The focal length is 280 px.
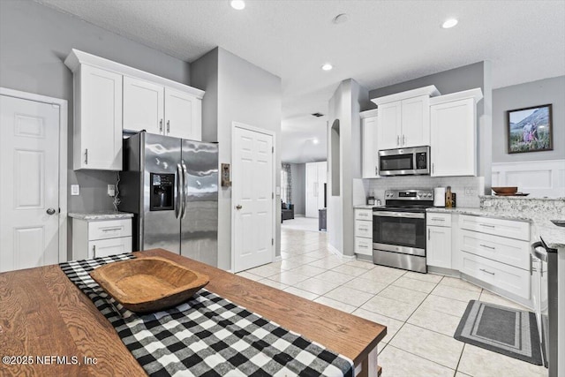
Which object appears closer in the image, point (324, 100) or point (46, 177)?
point (46, 177)

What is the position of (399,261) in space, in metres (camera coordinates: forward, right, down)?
(4.13, 1.72, 1.08)

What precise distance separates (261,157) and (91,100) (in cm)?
221

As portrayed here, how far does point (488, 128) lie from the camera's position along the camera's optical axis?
13.1ft

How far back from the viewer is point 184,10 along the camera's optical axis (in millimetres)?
2943

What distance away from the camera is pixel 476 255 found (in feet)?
11.1

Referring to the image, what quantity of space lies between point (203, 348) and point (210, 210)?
118 inches

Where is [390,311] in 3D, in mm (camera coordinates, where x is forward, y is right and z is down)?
(2705, 1042, 1183)

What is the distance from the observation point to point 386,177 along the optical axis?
4.62 m

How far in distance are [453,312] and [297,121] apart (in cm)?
575

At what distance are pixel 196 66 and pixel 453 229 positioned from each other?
13.9 feet

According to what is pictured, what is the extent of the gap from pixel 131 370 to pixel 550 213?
13.7 ft

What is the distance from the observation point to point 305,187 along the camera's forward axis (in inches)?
524

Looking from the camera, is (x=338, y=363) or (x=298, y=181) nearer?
(x=338, y=363)

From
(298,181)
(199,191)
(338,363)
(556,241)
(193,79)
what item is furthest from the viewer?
(298,181)

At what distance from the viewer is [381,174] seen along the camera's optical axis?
452cm

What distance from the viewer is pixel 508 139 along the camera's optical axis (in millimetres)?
4918

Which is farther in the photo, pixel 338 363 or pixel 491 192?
pixel 491 192

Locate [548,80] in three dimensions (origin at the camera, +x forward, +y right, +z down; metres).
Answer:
(4.58, 4.34, -1.76)

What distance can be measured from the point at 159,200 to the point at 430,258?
358 cm

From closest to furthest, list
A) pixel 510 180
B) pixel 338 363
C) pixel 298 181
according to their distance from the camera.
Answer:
pixel 338 363
pixel 510 180
pixel 298 181

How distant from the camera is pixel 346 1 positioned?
111 inches

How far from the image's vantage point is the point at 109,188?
329cm
